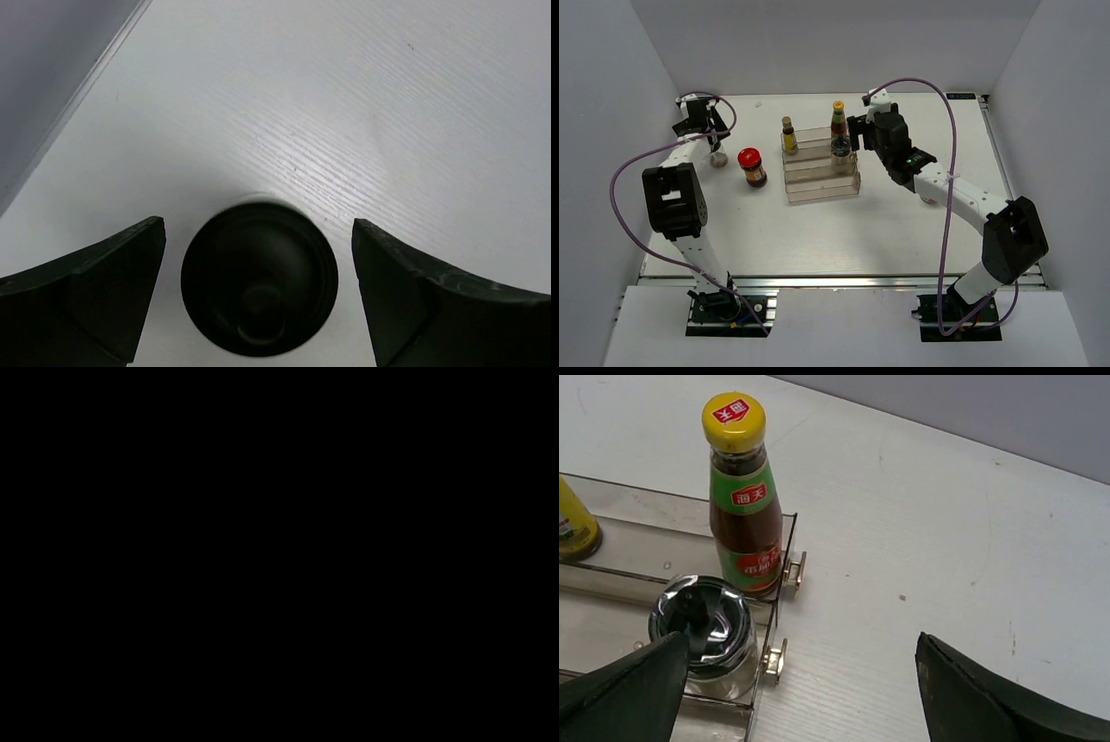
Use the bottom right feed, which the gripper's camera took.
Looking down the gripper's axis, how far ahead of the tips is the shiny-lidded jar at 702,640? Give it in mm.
58
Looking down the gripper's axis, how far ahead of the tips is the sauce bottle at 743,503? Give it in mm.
128
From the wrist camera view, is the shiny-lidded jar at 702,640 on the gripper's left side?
yep
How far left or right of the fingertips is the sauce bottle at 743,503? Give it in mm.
41 left
